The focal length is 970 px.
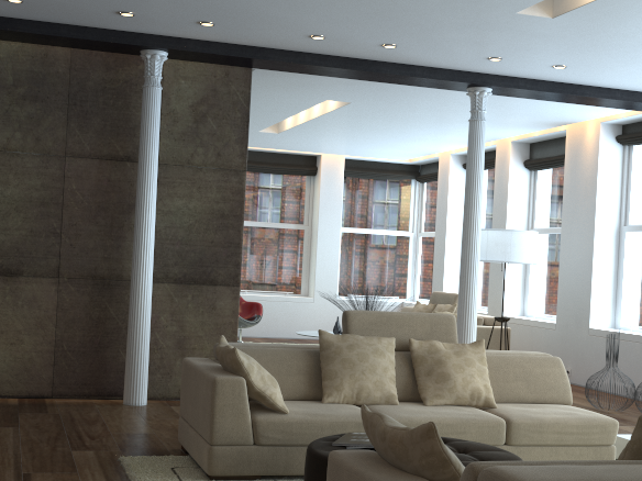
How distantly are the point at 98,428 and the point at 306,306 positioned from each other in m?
9.09

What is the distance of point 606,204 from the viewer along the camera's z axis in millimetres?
11153

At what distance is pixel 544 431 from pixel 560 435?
0.37 feet

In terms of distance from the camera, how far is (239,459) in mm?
5300

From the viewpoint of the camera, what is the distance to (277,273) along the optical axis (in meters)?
15.9

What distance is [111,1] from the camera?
685 cm

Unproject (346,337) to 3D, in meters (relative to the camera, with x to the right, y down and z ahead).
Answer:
(0.16, 0.61, 6.12)

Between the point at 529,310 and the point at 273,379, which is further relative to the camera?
the point at 529,310

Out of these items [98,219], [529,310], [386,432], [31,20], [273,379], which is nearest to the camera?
[386,432]

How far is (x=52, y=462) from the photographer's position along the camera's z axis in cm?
556

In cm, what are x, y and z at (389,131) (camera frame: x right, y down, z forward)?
(89, -141, 1267)

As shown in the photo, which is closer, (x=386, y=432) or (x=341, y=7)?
(x=386, y=432)

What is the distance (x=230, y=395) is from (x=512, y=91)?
4823mm

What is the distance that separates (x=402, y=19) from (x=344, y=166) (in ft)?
30.4

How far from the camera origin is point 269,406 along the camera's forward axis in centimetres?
542

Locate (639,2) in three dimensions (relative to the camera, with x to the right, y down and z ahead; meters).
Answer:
(2.01, -1.51, 6.27)

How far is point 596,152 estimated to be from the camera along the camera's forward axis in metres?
11.2

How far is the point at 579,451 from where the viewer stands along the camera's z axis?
19.5ft

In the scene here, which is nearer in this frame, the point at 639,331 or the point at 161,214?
the point at 161,214

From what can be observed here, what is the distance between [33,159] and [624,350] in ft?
20.9

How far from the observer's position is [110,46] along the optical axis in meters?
7.86

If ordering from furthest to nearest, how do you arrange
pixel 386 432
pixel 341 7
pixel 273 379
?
pixel 341 7 > pixel 273 379 > pixel 386 432

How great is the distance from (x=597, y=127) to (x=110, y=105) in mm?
5774
